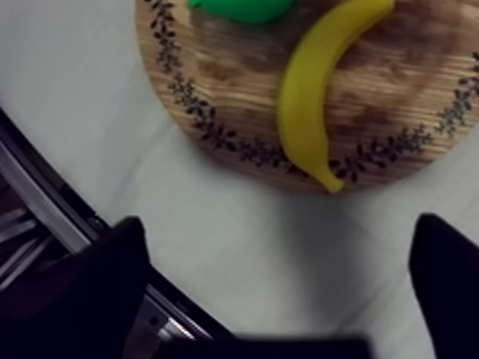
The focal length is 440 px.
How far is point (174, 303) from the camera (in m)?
0.37
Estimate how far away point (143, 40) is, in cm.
32.8
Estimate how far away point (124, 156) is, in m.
0.35
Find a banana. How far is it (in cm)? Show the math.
Position in the image: (360, 11)
Opposite edges: (302, 169), (350, 0)
Span in pixels = sqrt((350 - 302)^2 + (169 - 0)^2) = 176 px
Physical span ≈ 12.3 cm
Depth = focal length * physical span / span in pixels = 440 * 12.3 / 176 = 30.8 cm
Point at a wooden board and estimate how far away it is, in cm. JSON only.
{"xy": [421, 72], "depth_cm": 31.6}
